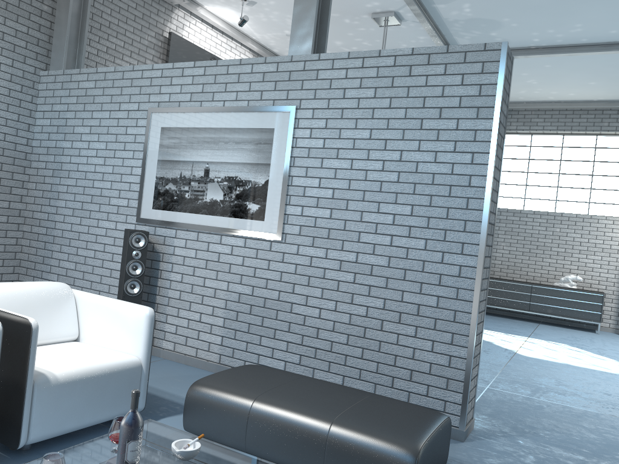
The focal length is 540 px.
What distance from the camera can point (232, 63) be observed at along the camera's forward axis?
431 cm

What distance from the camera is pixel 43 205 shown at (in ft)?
17.4

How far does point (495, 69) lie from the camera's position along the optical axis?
3346mm

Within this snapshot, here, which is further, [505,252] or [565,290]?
[505,252]

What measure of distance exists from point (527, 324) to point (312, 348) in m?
6.49

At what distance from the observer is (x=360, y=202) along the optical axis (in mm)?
3729

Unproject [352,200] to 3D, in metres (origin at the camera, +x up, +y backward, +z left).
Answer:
(0.22, -3.76, -0.30)

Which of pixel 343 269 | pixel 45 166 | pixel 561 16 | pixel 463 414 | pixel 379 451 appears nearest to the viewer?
pixel 379 451

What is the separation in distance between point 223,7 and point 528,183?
651 centimetres

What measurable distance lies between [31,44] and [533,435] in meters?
5.61

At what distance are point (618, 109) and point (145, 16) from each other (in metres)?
7.99

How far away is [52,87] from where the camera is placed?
5.32 metres

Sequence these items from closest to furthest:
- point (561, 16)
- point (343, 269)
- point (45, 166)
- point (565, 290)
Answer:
1. point (343, 269)
2. point (45, 166)
3. point (561, 16)
4. point (565, 290)

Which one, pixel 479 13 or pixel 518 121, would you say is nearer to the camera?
pixel 479 13

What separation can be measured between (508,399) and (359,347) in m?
1.59

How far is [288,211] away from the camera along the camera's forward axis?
157 inches

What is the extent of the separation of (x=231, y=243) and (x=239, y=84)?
127cm

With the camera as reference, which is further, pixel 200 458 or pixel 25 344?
pixel 25 344

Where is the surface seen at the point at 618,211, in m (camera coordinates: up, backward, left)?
(0.36, -9.52, -5.49)

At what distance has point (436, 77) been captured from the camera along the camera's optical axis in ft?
11.6

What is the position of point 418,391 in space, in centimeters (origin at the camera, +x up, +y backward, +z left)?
(-104, -348, -70)

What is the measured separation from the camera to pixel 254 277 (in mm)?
4109

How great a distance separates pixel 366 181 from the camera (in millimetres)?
3715
